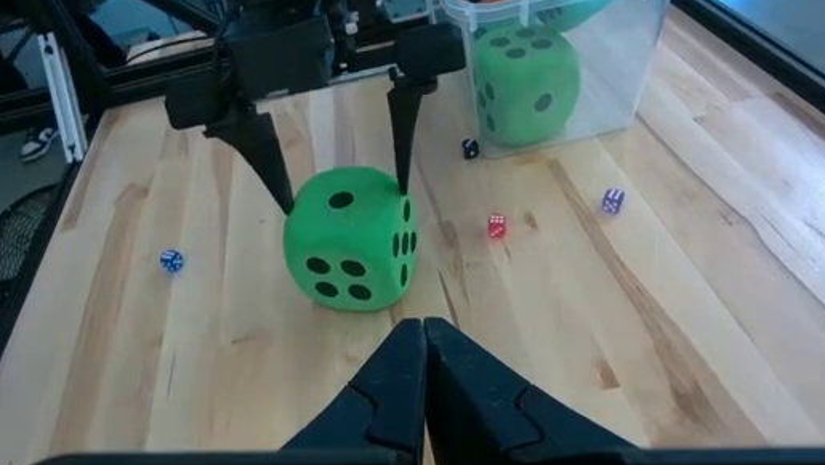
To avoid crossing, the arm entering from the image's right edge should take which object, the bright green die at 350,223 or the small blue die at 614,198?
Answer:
the small blue die
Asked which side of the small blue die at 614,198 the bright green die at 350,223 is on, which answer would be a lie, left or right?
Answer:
right
